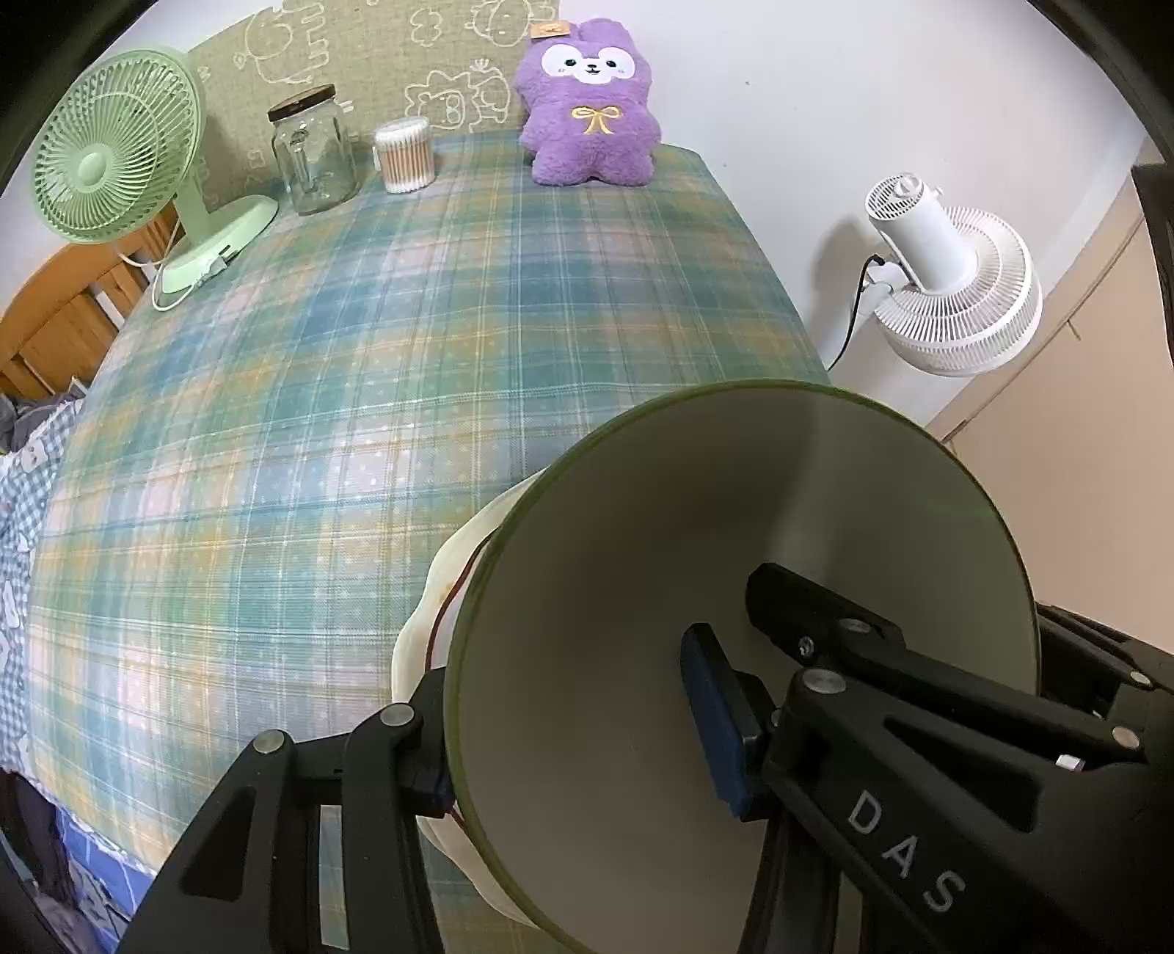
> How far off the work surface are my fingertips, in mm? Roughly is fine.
~67 mm
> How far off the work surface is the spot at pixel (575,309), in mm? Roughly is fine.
~0 mm
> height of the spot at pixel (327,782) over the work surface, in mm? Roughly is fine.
~122 mm
